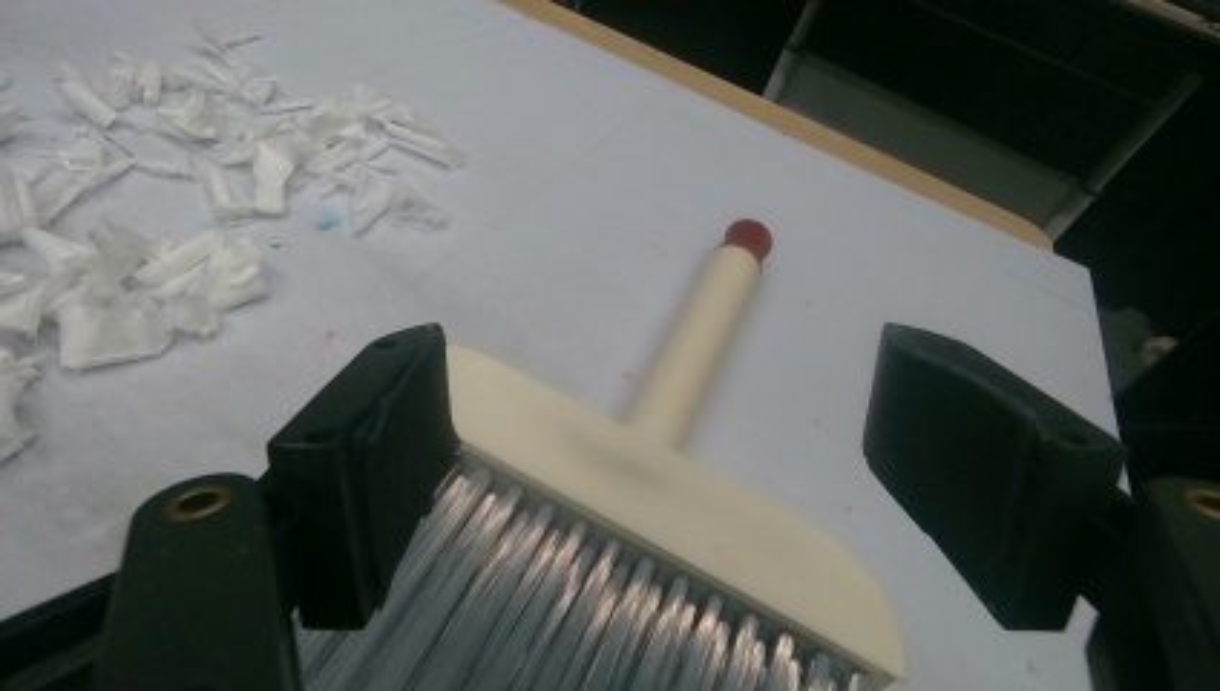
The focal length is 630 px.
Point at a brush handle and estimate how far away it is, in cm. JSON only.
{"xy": [666, 404], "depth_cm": 21.4}
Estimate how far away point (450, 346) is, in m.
0.200
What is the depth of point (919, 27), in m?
1.394
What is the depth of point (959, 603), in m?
0.197
